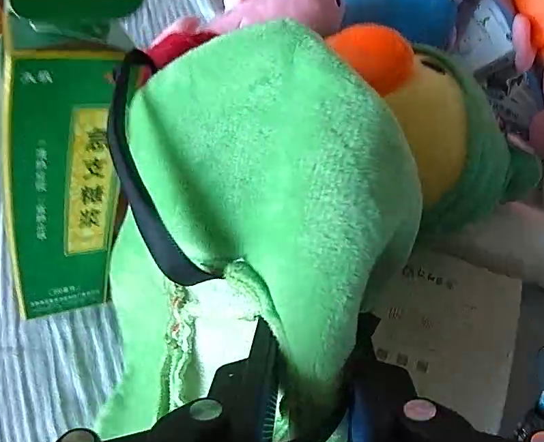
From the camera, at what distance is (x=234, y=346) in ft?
0.381

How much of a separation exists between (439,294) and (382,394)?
0.122 metres

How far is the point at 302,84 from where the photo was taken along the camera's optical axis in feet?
0.350

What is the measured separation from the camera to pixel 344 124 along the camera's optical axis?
0.099 m

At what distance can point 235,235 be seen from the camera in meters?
0.114

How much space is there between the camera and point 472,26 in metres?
0.291

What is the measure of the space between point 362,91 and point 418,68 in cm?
8.1

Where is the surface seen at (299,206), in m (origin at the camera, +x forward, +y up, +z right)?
(0.100, 0.003, 0.007)

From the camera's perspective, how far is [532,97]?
275 millimetres

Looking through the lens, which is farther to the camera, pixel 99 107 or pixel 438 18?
pixel 438 18

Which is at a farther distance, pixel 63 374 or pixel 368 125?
pixel 63 374

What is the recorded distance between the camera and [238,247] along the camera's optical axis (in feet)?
0.373

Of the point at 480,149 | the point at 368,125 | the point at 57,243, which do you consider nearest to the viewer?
the point at 368,125

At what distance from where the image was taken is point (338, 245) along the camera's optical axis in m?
0.094

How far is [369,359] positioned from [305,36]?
87mm

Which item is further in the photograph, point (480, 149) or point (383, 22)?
point (383, 22)

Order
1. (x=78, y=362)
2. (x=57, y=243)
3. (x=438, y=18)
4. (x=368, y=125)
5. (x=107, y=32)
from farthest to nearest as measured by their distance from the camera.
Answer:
(x=438, y=18), (x=78, y=362), (x=57, y=243), (x=107, y=32), (x=368, y=125)

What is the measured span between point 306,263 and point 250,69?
0.058 metres

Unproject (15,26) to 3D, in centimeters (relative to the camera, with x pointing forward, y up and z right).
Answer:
(12.2, 7.1, -9.6)

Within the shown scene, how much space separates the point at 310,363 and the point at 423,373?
99 mm

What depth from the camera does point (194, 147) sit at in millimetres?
120

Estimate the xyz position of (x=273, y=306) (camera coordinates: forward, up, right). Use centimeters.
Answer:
(10.2, -2.1, 0.0)

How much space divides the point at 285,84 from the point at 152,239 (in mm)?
59
